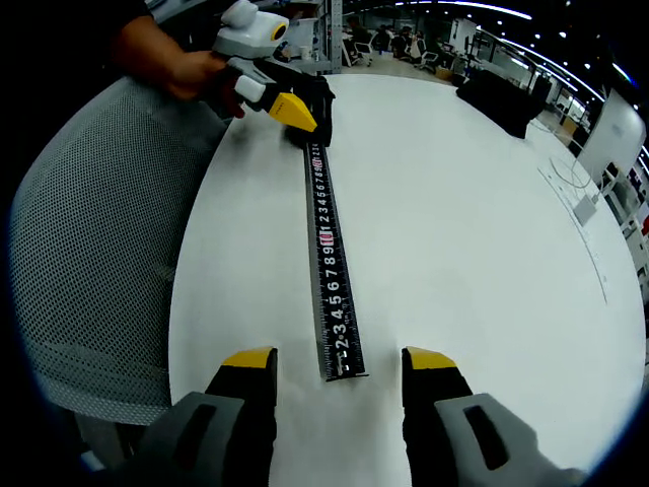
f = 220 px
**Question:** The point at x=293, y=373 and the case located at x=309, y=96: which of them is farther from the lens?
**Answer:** The case located at x=309, y=96

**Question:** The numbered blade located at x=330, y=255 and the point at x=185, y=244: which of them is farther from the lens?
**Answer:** The point at x=185, y=244

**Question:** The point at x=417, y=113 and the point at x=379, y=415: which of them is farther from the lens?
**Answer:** The point at x=417, y=113

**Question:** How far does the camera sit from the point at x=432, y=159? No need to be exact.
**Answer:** 9 inches

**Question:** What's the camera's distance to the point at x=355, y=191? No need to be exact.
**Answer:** 8 inches

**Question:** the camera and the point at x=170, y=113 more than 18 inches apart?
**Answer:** No

